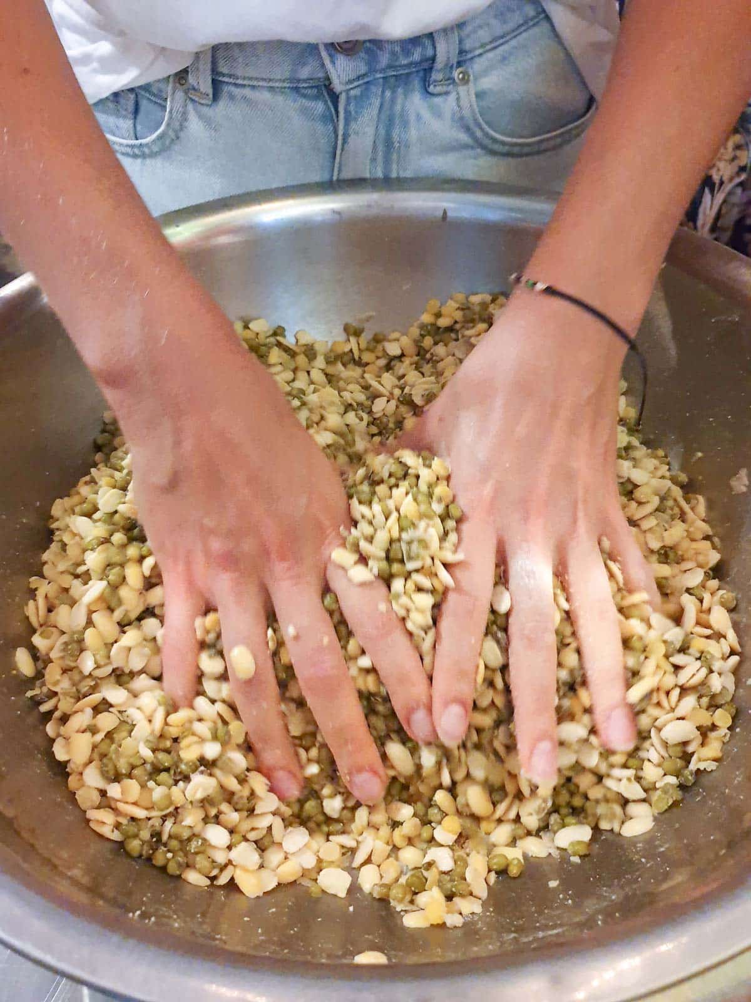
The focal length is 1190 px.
- What's the minimum gripper opening that fits around the belt loop at pixel <444, 60>, in centimetres? Number only.
= 1.4
- Give the depth of the belt loop at pixel <444, 60> relative to the camera. (in centimetres) Number only.
= 76.5
